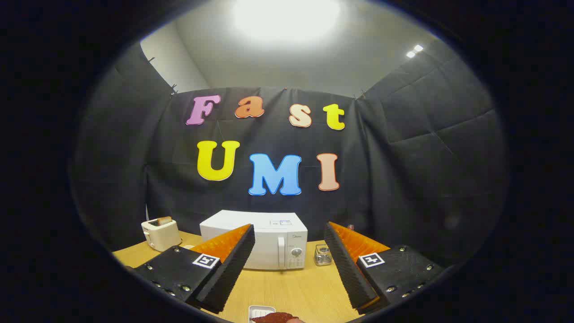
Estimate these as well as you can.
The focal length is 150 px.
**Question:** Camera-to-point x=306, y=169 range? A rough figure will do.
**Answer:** about 974 mm

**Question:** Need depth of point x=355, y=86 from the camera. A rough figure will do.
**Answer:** about 1872 mm

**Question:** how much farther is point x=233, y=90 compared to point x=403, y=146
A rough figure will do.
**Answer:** about 405 mm

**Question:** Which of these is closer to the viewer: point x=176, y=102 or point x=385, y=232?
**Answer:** point x=385, y=232

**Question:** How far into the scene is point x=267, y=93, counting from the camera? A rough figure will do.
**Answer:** about 1071 mm

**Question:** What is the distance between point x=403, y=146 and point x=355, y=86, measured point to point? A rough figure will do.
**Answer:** about 1902 mm

